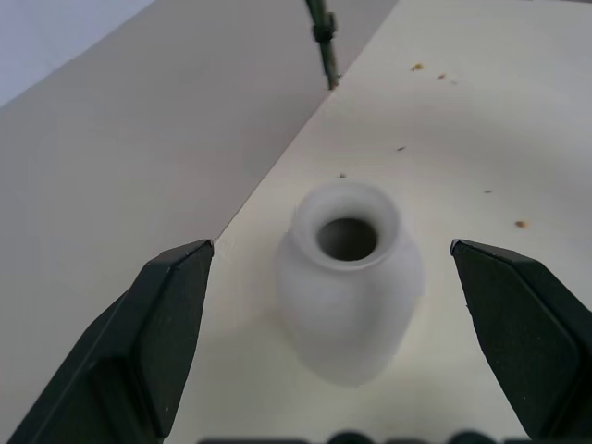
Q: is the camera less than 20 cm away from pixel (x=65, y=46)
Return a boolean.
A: false
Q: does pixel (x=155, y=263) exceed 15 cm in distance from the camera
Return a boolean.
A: false
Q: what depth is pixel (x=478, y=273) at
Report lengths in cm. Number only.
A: 9.2
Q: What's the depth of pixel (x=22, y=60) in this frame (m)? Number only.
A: 0.460
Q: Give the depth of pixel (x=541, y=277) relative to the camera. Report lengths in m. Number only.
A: 0.074
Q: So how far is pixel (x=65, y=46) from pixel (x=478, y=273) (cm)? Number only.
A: 60.1
